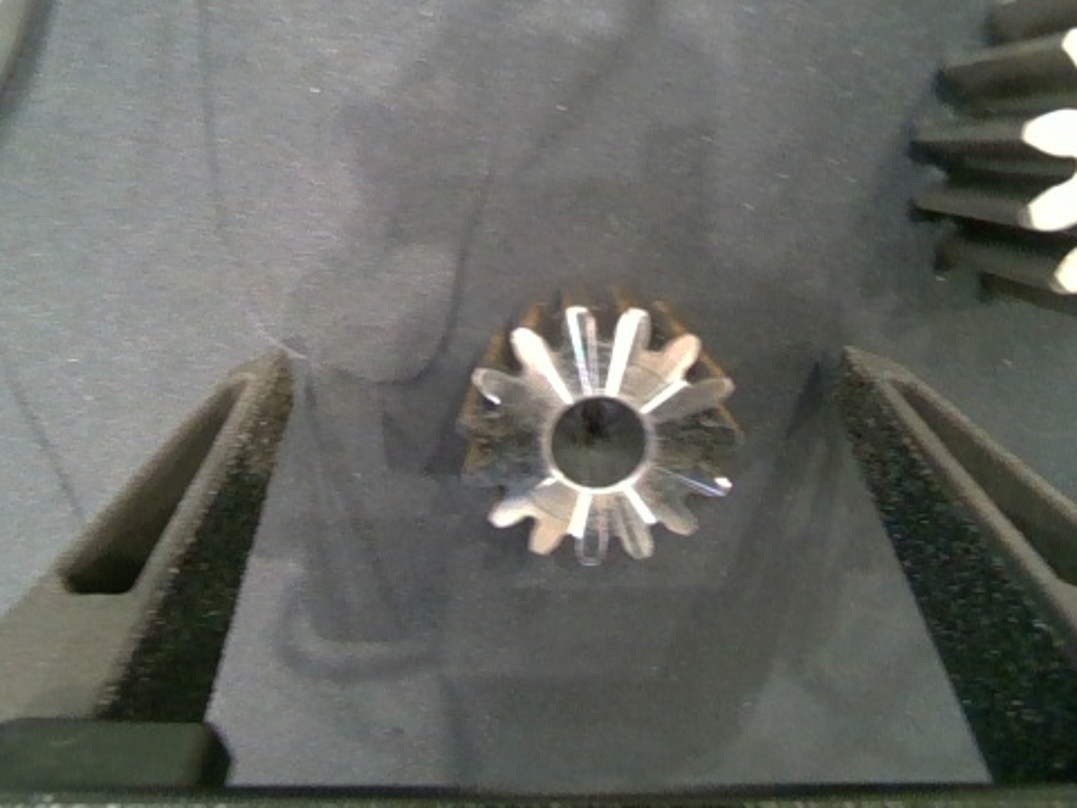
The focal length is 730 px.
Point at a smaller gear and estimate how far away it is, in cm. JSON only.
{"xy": [631, 436], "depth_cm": 10.7}
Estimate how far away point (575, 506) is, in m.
0.109
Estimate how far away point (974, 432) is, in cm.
9.7
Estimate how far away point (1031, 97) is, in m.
0.097
